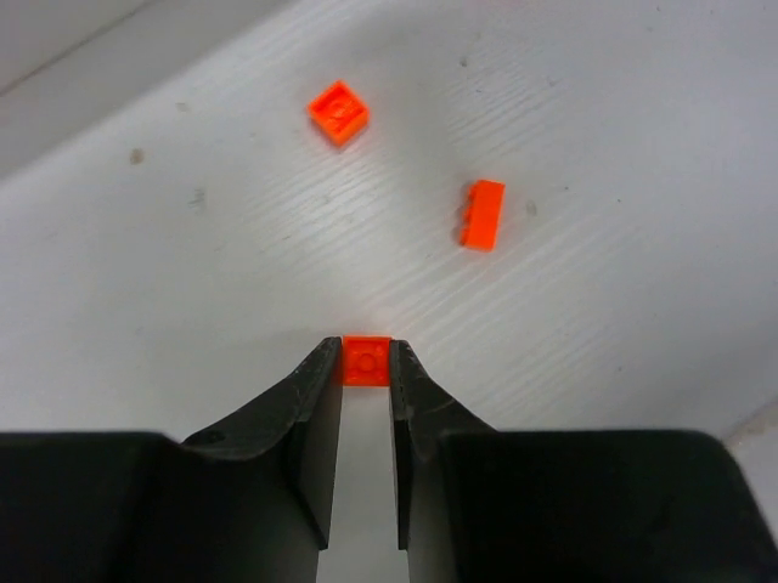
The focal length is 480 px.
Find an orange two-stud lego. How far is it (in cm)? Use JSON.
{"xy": [484, 201], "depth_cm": 16.8}
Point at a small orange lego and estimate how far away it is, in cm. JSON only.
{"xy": [338, 112], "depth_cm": 16.7}
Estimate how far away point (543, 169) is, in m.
0.175
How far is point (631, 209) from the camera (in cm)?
17.6
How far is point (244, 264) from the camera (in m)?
0.168
